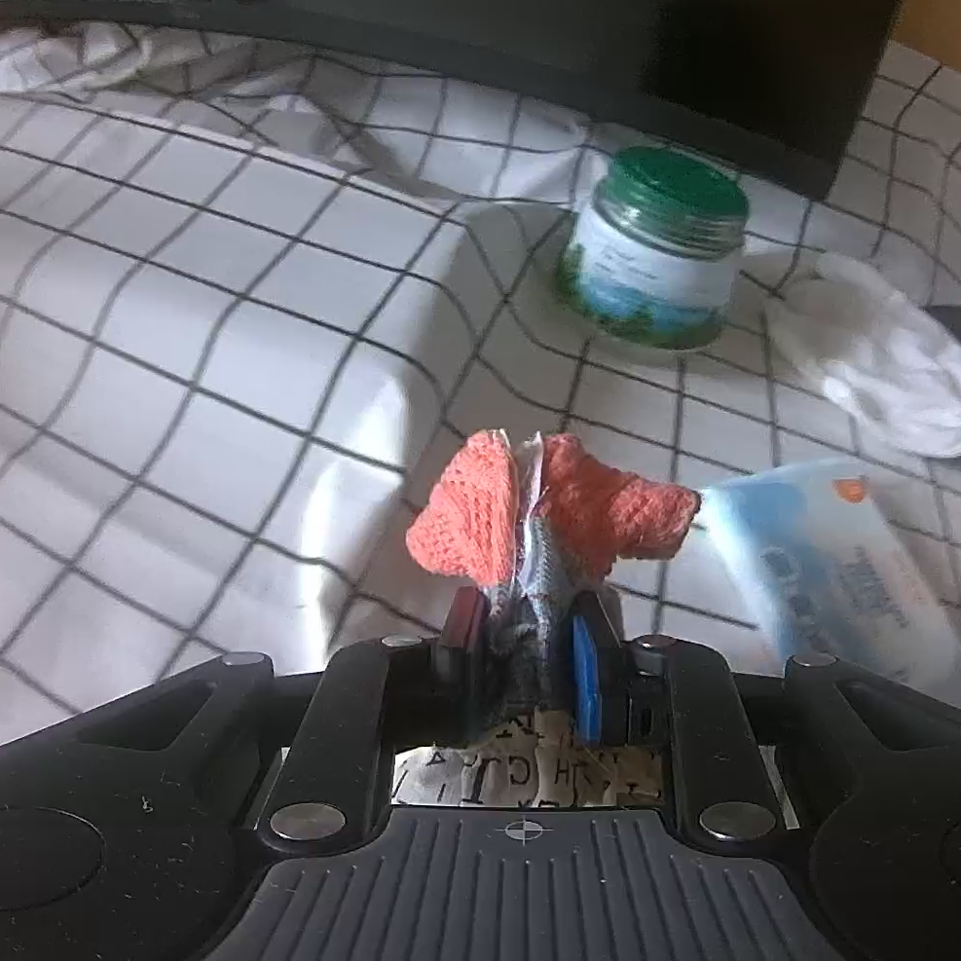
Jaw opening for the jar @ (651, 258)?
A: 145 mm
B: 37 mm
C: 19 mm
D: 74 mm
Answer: D: 74 mm
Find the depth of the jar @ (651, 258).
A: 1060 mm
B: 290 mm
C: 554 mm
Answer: B: 290 mm
